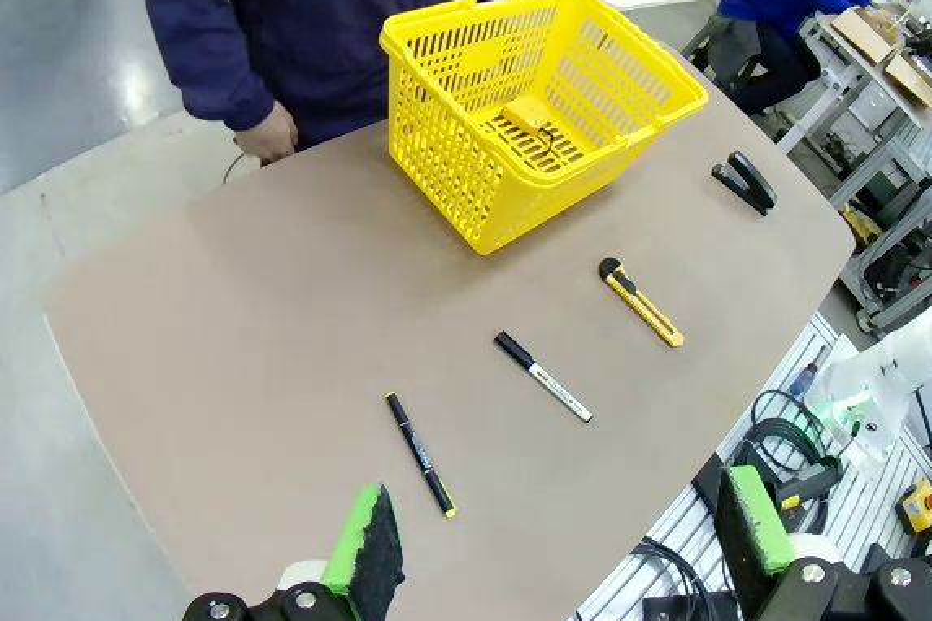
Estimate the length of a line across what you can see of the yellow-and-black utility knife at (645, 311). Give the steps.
True size: about 14.5 cm
Edges: (602, 260), (676, 347)
Size in pixels = sqrt((676 - 602)^2 + (347 - 260)^2) = 114 px
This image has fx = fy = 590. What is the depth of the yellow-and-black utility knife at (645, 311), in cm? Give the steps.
Depth = focal length * true size / size in pixels = 590 * 14.5 / 114 = 75.0 cm
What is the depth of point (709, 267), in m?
0.830
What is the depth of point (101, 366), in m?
0.464
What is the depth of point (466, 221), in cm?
64.7
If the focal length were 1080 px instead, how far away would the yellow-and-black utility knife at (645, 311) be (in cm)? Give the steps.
Depth = focal length * true size / size in pixels = 1080 * 14.5 / 114 = 137.4 cm
